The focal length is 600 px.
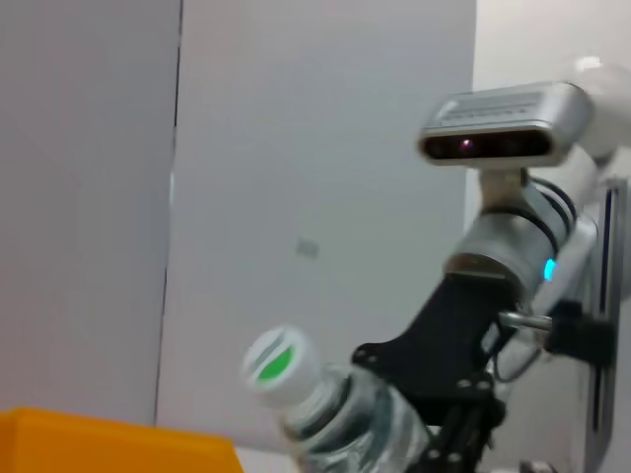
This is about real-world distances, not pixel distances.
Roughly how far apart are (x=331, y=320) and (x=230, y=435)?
21.2 centimetres

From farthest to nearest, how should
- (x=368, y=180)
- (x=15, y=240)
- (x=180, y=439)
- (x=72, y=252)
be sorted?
1. (x=368, y=180)
2. (x=72, y=252)
3. (x=15, y=240)
4. (x=180, y=439)

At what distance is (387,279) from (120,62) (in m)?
0.425

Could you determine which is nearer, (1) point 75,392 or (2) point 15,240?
(2) point 15,240

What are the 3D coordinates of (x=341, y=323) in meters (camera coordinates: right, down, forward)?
(0.044, 0.113, 0.806)

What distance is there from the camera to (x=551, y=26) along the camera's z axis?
2.470 m

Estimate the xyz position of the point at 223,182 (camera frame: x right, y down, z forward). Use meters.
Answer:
(-0.120, -0.080, 0.840)

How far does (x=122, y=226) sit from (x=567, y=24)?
231.2cm

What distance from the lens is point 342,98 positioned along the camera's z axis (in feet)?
2.665

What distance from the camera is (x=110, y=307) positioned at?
71.7 cm

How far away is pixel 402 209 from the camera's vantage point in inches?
31.32

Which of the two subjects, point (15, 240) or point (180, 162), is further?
point (180, 162)

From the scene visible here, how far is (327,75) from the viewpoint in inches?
32.14

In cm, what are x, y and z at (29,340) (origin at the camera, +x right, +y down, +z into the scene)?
(-26.6, 9.6, 57.6)

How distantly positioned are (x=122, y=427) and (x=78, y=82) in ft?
1.186

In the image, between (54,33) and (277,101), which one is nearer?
(54,33)

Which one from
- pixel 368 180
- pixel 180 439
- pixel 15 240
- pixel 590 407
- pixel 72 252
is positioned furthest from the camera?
pixel 590 407

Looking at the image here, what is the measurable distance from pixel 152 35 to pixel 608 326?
1.644 m

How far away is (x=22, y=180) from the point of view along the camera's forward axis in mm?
554

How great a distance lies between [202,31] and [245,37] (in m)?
0.064

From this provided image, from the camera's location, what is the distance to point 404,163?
0.796 meters

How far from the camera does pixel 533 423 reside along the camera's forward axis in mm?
2413

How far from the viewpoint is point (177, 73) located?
85.4 cm
